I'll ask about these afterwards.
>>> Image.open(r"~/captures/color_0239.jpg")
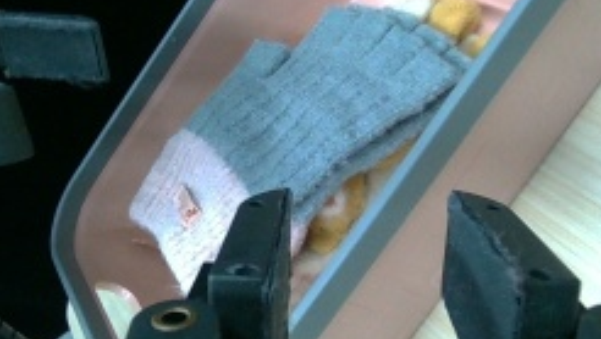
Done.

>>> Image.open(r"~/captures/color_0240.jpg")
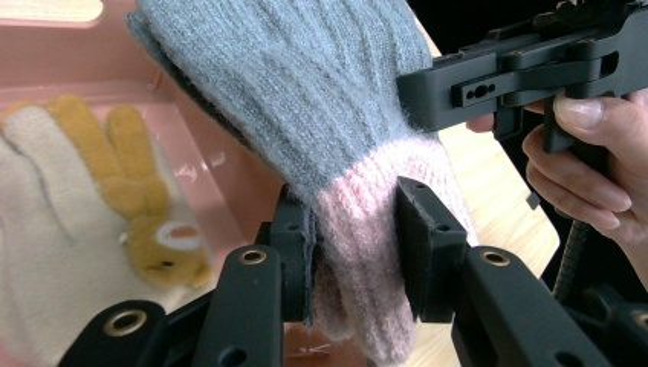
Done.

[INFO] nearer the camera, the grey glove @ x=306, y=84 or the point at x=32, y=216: the grey glove @ x=306, y=84
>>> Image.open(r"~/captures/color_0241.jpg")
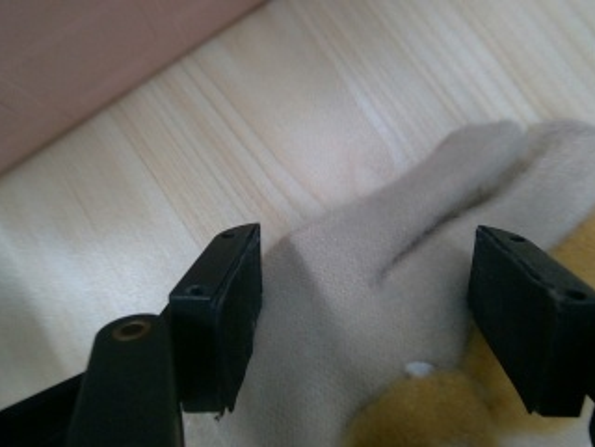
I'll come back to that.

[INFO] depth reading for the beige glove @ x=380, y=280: 11.0 cm
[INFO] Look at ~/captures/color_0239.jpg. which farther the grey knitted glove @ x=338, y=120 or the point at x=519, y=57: the grey knitted glove @ x=338, y=120
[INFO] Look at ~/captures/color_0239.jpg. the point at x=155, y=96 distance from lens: 31.0 cm
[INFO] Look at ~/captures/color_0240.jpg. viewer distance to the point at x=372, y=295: 8.9 cm
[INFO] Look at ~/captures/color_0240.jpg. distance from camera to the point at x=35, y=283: 14.2 cm
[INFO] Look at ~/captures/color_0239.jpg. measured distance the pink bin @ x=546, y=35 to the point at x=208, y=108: 15.8 cm
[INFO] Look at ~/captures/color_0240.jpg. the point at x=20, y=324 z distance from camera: 13.8 cm
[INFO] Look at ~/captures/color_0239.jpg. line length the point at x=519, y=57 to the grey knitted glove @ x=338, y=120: 7.7 cm
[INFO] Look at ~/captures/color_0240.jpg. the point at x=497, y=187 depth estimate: 52.7 cm
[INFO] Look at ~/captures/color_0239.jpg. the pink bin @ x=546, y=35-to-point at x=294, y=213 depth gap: 4.0 cm
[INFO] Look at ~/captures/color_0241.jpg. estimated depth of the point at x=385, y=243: 11.4 cm
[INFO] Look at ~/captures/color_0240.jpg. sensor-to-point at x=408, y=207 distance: 8.7 cm
